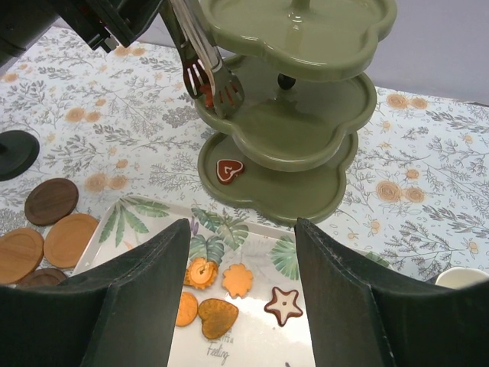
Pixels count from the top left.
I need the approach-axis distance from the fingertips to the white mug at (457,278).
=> 1.8 inches ahead.
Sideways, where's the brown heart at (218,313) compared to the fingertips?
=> That's 1.3 inches left.
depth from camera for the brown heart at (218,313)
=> Approximately 15.4 inches.
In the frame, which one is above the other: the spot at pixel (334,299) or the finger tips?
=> In the frame, the finger tips are above the spot at pixel (334,299).
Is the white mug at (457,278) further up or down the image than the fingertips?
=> The white mug at (457,278) is further down in the image.
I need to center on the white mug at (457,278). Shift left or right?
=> Right, no doubt.
